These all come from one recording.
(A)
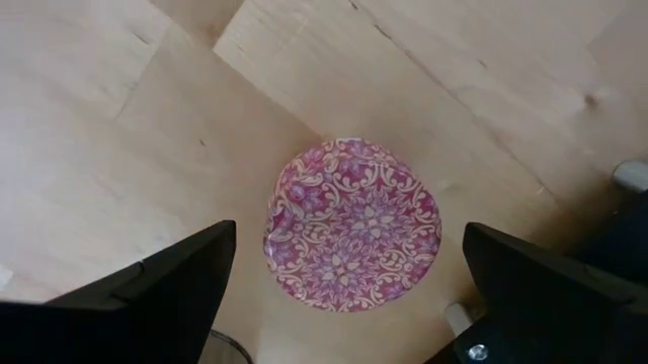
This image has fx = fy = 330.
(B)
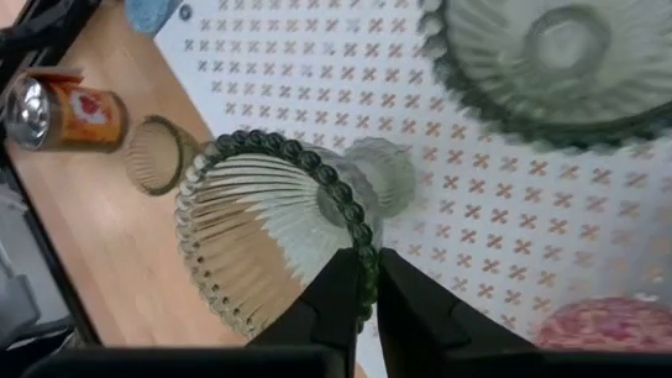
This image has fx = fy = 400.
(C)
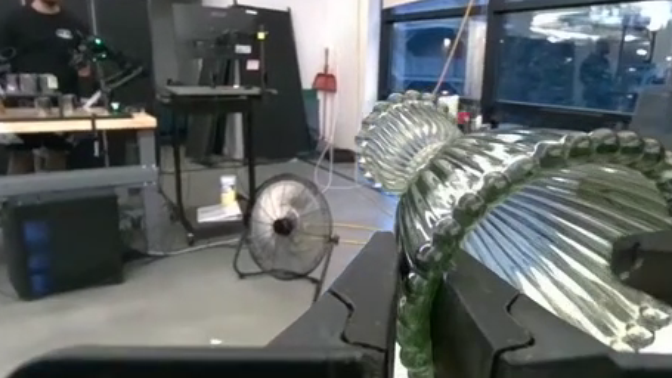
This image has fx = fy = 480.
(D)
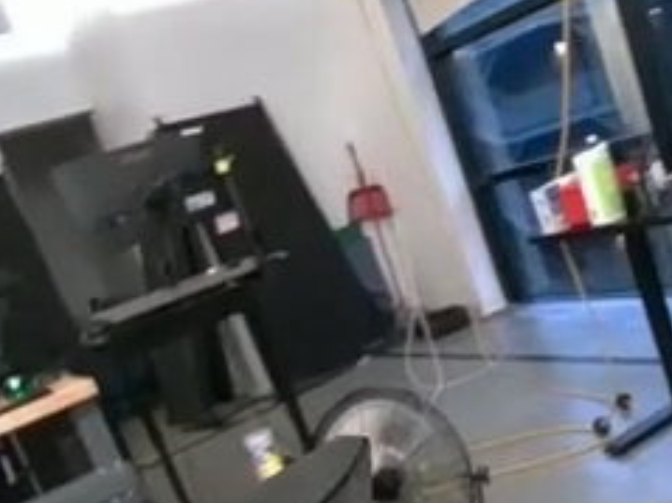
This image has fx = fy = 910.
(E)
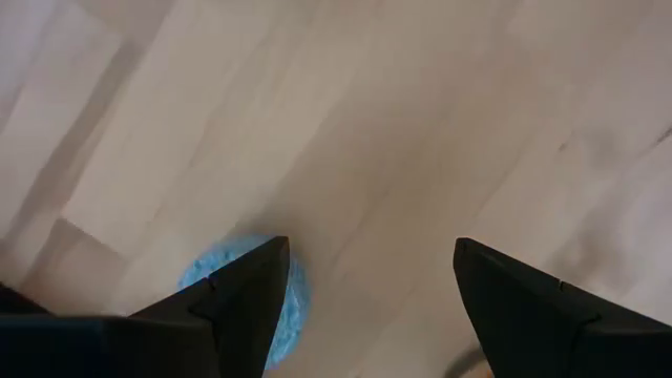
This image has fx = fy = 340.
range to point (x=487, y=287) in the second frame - 176 mm
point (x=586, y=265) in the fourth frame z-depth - 4481 mm
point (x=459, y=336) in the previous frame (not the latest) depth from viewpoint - 5239 mm
